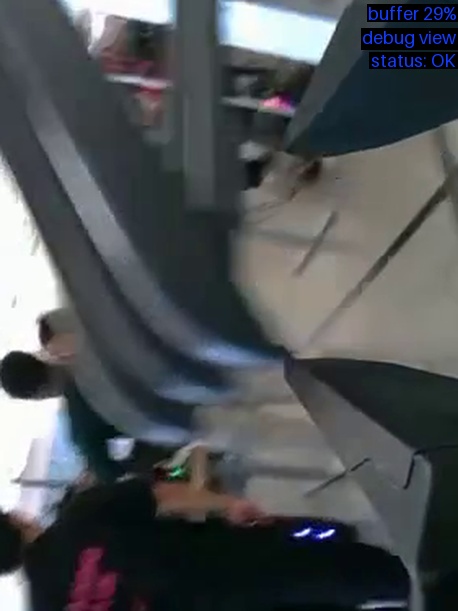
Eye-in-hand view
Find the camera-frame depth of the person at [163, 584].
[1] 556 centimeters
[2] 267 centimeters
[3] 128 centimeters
3
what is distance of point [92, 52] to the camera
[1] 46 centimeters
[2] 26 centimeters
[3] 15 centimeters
3
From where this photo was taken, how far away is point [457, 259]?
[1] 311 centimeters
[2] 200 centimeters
2
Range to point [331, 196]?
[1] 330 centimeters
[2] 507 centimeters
1
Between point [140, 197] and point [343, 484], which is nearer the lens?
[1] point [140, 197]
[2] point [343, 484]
1
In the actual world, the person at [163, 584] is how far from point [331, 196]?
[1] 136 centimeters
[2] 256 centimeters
2
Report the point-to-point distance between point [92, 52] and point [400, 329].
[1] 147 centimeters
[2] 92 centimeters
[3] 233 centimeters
3
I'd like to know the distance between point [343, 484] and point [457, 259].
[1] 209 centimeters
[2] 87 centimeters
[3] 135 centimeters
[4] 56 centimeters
3
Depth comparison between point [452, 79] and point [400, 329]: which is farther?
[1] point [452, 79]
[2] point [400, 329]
2
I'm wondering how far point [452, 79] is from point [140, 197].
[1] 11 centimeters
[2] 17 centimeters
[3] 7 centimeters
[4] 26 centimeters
3
